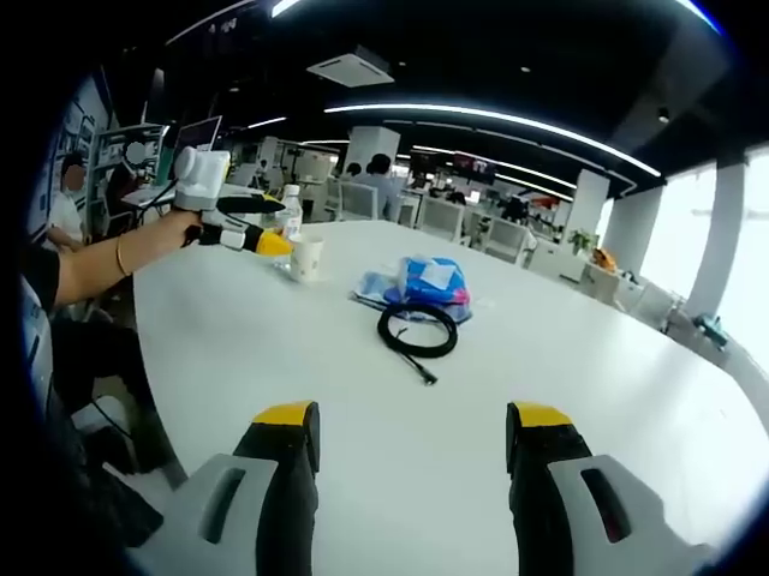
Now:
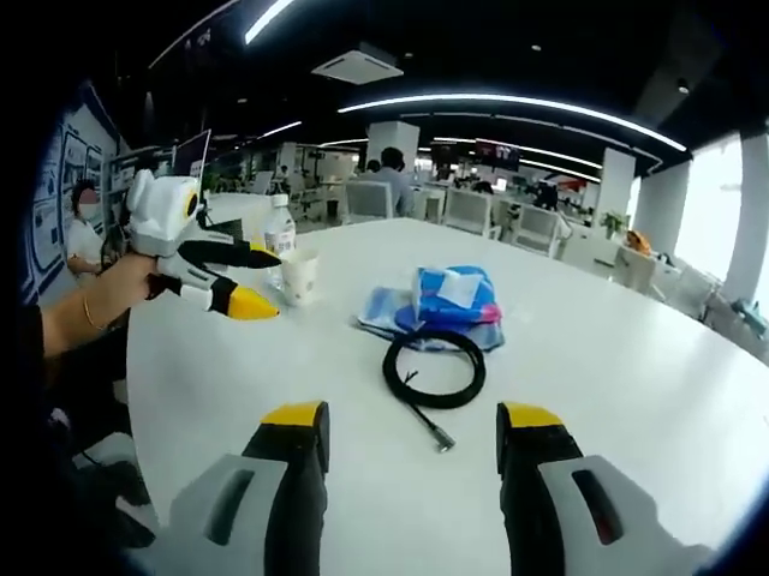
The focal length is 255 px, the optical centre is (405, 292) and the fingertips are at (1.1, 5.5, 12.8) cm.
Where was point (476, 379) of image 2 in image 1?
[450, 339]
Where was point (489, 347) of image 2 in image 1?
[460, 320]
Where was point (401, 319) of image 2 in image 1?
[389, 296]
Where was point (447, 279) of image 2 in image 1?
[428, 266]
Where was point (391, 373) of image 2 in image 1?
[384, 331]
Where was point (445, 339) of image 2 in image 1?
[425, 311]
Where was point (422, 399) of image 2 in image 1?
[409, 349]
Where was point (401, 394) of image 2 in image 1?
[393, 345]
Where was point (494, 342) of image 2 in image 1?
[463, 316]
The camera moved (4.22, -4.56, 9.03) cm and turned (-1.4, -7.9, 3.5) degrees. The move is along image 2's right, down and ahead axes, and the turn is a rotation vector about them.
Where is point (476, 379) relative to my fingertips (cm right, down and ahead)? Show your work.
Match in image 1: (450, 339)
Lens distortion: too large to triangulate
Depth ≈ 28.1 cm
Right of the camera ≈ 8.5 cm
Down from the camera ≈ 10.2 cm
From the fingertips = (right, down, depth) − fingertips = (8.5, 10.2, 28.1) − (1.1, 5.5, 12.8) = (7.4, 4.7, 15.3) cm
Would closing now pinch that exact spot? no
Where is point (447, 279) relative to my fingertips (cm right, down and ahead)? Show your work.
Match in image 1: (428, 266)
Lens distortion: small
Corrected for the turn = (428, 266) rotated by (1.4, 7.9, -3.5) degrees = (462, 257)
Parallax in y = 257 − 279 = -22 px
Pixels from centre = 257 − 292 = -35 px
Depth = (focal length × move down − pixels from centre × move ahead) ÷ parallax = (255 × (-4.56) − (-35) × 9.03) ÷ (-22) = (-1162.8 − (-316.05)) ÷ (-22) = -846.75 ÷ (-22) = 38.5 cm
Right of the camera ≈ 6.4 cm
Down from the camera ≈ -2.1 cm
From the fingertips = (right, down, depth) − fingertips = (6.4, -2.1, 38.5) − (1.1, 5.5, 12.8) = (5.3, -7.6, 25.7) cm
Would closing now pinch that exact spot? no
